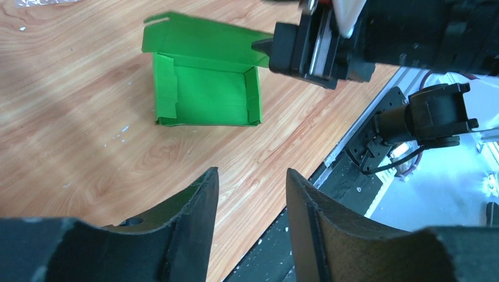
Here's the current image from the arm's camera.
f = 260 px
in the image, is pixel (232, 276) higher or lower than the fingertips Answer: Lower.
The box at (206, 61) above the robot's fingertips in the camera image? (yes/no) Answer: Yes.
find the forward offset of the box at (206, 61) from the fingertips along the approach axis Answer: Approx. 19 cm.
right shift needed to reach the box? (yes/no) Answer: No.
